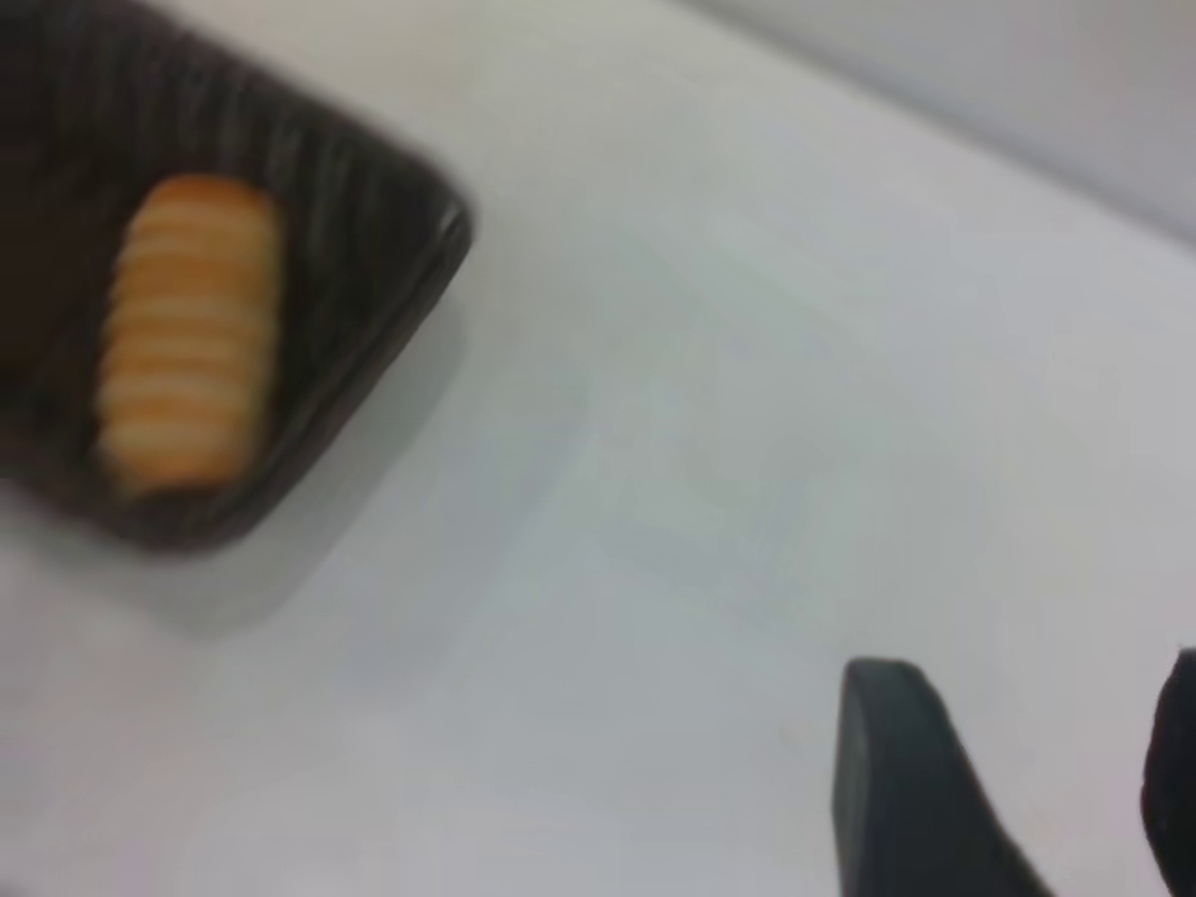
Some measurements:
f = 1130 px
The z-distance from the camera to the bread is 0.442 meters.
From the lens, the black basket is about 0.476 meters away.
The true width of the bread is 0.063 meters.
